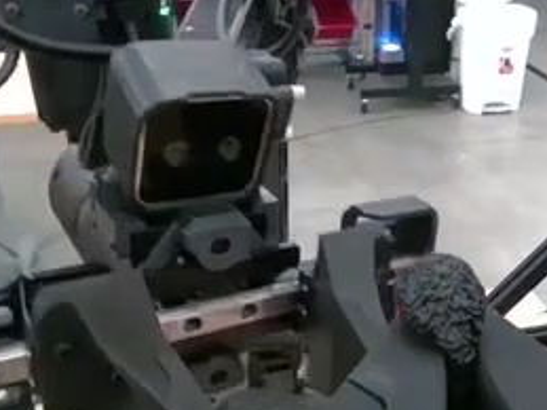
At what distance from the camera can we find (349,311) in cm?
21.6

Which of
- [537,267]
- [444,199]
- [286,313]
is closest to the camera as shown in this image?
[286,313]

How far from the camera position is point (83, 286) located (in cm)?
19.8

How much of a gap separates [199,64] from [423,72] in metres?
4.047

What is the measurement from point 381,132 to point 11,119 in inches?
91.41

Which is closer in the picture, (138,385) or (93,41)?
(138,385)

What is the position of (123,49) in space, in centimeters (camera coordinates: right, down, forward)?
(-4.7, -5.0, 22.9)

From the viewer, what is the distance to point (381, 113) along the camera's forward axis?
4.064m

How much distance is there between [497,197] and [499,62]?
1.081 meters

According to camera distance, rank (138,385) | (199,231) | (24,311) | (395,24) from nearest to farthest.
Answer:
1. (138,385)
2. (24,311)
3. (199,231)
4. (395,24)

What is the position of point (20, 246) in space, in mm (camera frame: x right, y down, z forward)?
(-947, 158, 2787)

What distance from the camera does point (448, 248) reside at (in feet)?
8.683

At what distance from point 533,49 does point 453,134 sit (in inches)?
70.03

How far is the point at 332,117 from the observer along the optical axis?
402.2cm

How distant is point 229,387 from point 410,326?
17.1 cm

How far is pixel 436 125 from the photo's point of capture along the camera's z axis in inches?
151.55

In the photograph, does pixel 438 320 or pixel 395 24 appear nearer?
pixel 438 320

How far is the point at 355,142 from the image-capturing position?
3672 millimetres

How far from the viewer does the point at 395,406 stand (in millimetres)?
68

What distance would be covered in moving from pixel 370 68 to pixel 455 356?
14.712ft

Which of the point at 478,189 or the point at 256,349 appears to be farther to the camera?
the point at 478,189

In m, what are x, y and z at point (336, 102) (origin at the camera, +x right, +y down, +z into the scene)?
(0.406, -0.635, 4.249)

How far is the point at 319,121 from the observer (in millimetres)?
3994
